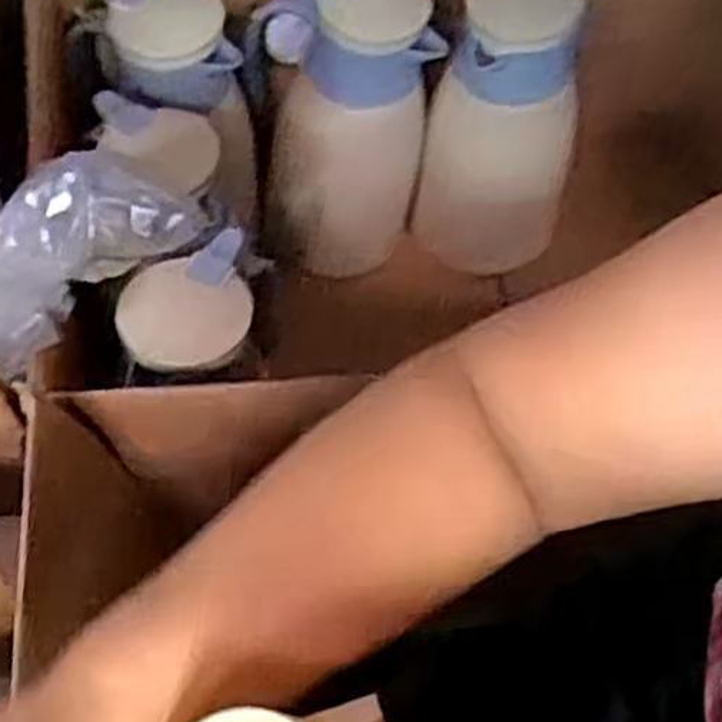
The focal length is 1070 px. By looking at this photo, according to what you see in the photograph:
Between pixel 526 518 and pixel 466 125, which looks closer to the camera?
pixel 526 518

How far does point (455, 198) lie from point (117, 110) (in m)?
0.34

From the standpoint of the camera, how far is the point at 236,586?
1.157 feet

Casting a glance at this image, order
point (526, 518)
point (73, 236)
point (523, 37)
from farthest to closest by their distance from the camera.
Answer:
1. point (523, 37)
2. point (73, 236)
3. point (526, 518)

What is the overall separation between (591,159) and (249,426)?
632 millimetres

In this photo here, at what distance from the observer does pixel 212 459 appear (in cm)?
64.7

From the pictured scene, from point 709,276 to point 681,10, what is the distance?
0.77 metres

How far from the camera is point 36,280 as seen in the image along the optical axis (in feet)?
1.92

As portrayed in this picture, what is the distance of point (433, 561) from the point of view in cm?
39.2

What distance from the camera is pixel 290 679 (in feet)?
1.18

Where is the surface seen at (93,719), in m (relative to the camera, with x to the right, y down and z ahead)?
(-0.083, 0.111, 0.313)

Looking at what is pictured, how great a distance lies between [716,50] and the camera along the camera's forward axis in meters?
1.10

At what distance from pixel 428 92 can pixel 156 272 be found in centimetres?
34.2

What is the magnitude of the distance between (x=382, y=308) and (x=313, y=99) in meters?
0.24

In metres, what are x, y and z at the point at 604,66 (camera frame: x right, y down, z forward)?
(0.214, -0.260, 1.061)

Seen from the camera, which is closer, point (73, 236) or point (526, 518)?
point (526, 518)

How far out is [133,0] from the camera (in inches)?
36.35

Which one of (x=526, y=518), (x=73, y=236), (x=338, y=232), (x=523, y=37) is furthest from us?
(x=338, y=232)

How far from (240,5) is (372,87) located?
166 mm

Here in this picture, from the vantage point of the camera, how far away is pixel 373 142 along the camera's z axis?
96.7 cm

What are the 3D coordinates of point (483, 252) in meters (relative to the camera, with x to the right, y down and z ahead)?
(0.113, -0.098, 1.067)

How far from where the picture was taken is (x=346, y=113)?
0.94 meters

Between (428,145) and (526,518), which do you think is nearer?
(526,518)
